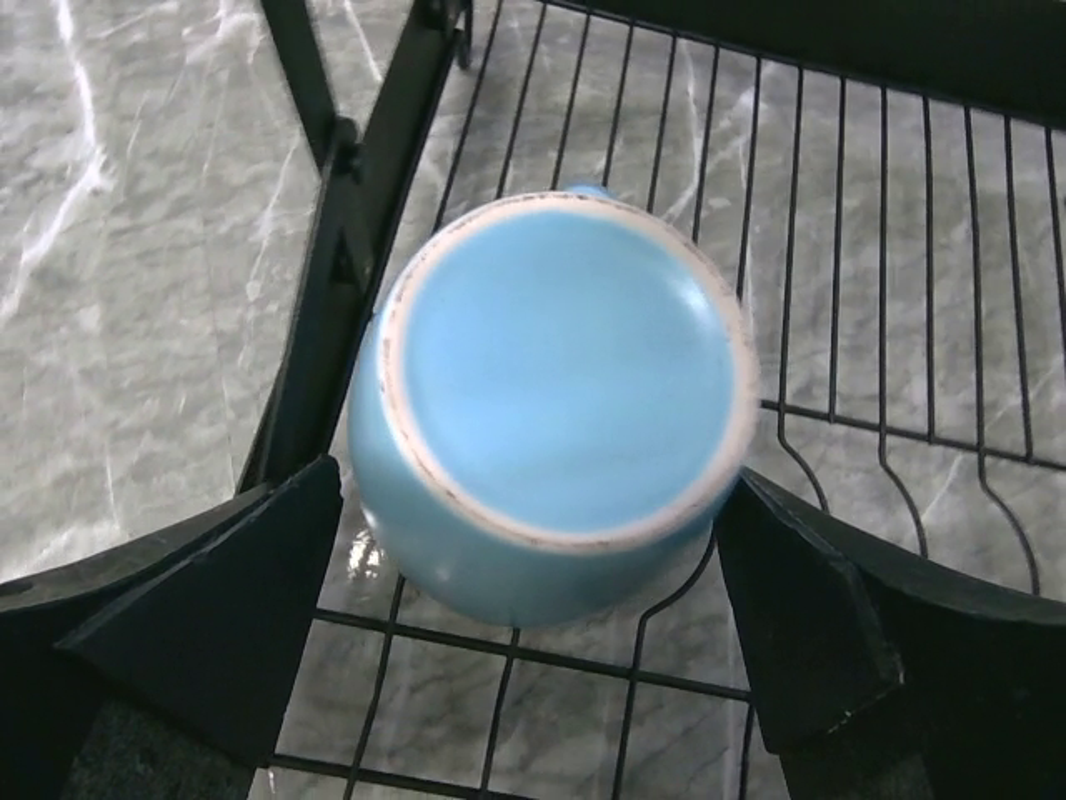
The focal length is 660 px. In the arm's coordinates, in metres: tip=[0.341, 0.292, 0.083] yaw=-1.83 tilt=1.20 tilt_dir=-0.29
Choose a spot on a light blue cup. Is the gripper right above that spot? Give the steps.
Light blue cup: at (558, 392)
Spot straight below the gripper: (523, 478)
Gap right in the image ≈ 0.003 m
Gap up in the image ≈ 0.002 m
Image right, in the arm's axes = (cos(yaw), sin(yaw)) = (cos(-1.83), sin(-1.83)) = (-0.256, -0.967)
Image up, in the arm's axes = (-sin(yaw), cos(yaw)) = (0.967, -0.256)
Move = gap right × image right + gap up × image up = 0.003 × (-0.256, -0.967) + 0.002 × (0.967, -0.256) = (0.001, -0.003) m
Target = tip + move = (0.341, 0.292) + (0.001, -0.003) = (0.342, 0.289) m
Distance to move = √(0.001² + (-0.003)²) = 0.003 m
Lined up (within 0.02 m)? 0.003 < 0.02, so yes
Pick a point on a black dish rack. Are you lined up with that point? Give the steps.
Black dish rack: at (933, 437)
Spot straight below the gripper: (523, 478)
Gap right in the image ≈ 0.156 m
Gap up in the image ≈ 0.034 m
Image right, in the arm's axes = (cos(yaw), sin(yaw)) = (cos(-1.83), sin(-1.83)) = (-0.256, -0.967)
Image up, in the arm's axes = (-sin(yaw), cos(yaw)) = (0.967, -0.256)
Move = gap right × image right + gap up × image up = 0.156 × (-0.256, -0.967) + 0.034 × (0.967, -0.256) = (-0.007, -0.160) m
Target = tip + move = (0.341, 0.292) + (-0.007, -0.160) = (0.334, 0.132) m
Distance to move = √((-0.007)² + (-0.160)²) = 0.160 m
Lined up (within 0.02 m)? 0.160 ≥ 0.02, so no
